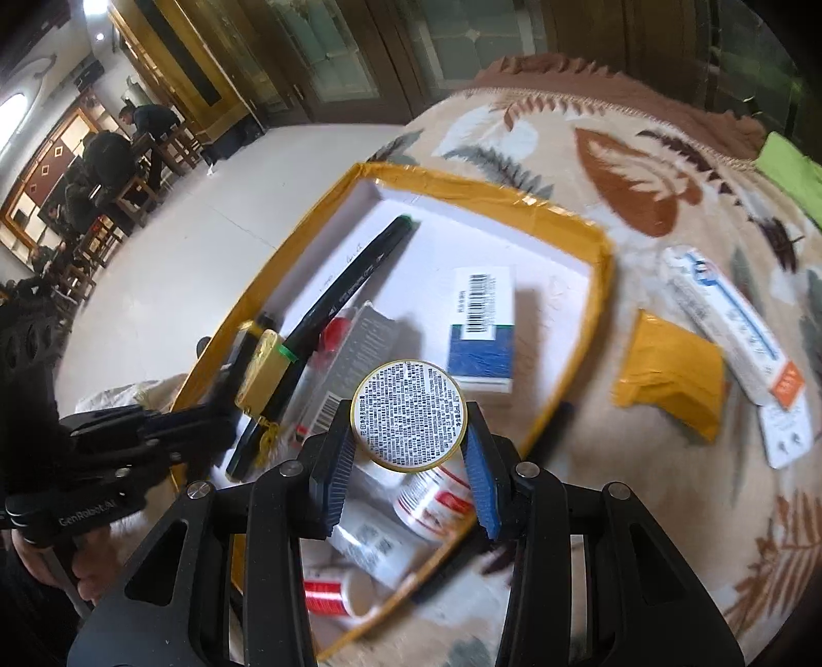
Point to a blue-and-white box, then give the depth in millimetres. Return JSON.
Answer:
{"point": [481, 334], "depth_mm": 163}
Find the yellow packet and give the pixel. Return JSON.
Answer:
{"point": [673, 380]}
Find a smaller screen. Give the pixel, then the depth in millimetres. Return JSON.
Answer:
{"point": null, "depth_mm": null}
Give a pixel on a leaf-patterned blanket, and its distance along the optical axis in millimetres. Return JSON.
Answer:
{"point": [642, 170], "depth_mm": 180}
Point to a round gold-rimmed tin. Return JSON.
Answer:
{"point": [410, 414]}
